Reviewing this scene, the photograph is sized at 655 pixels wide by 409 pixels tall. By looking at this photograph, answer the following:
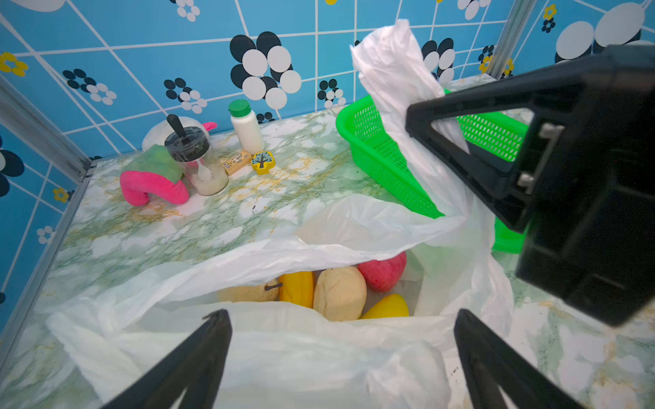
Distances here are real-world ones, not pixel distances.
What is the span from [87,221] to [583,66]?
0.66 m

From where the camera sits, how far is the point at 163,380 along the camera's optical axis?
0.06m

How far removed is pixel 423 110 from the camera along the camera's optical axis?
0.13 metres

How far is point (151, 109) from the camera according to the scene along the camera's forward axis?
1.746 feet

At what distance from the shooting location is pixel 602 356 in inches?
11.15

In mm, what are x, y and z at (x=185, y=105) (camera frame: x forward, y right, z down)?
(550, -369, -196)

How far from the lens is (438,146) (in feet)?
0.44

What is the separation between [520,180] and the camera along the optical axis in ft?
0.33

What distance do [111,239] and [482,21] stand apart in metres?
1.02

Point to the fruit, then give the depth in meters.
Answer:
(338, 293), 0.267 meters

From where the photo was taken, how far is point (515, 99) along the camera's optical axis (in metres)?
0.09

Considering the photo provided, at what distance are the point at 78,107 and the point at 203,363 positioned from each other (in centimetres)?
68.5

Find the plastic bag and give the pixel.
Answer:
(284,353)

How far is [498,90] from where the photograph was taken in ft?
0.32

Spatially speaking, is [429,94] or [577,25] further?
[577,25]

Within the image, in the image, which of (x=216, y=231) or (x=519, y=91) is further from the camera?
(x=216, y=231)

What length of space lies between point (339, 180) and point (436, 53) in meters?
0.52

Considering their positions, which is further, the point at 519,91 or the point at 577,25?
the point at 577,25

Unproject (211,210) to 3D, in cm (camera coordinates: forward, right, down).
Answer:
(43.6, -24.1, 3.1)
